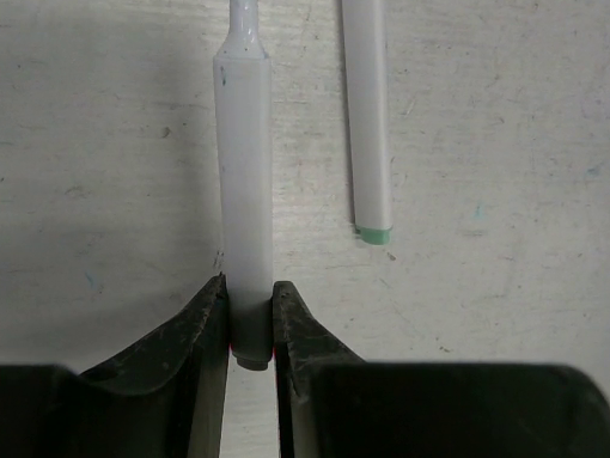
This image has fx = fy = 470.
| true distance the spot at (380, 339) to the spot at (450, 299) | 3.4 cm. |
| the spot at (450, 299) camera distance | 19.9 cm. |
| distance between the spot at (50, 258) and the spot at (6, 59) | 5.7 cm. |
| estimated 3D distance, the spot at (296, 231) to the spot at (281, 158) | 2.6 cm. |
| estimated depth of the spot at (50, 258) | 13.7 cm. |
| the spot at (380, 339) distance from lens | 19.3 cm. |
| measured depth of the spot at (6, 59) | 11.7 cm. |
